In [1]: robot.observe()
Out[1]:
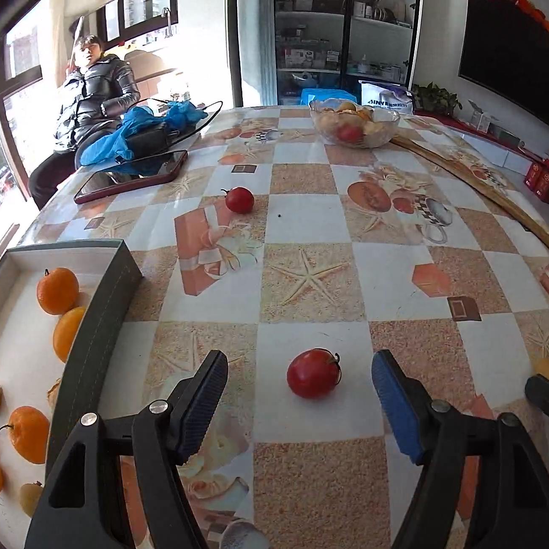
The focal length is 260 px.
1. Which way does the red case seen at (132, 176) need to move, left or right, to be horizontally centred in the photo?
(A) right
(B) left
(A)
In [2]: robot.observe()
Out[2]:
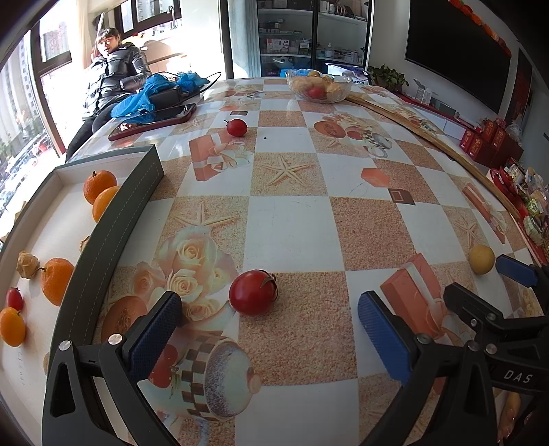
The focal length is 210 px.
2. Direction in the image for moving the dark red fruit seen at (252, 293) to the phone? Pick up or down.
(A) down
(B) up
(B)
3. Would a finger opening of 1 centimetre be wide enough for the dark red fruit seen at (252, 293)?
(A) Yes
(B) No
(B)
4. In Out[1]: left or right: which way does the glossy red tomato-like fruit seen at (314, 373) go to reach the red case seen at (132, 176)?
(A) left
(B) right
(A)
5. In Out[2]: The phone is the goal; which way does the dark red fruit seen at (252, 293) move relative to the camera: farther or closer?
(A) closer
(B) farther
(B)
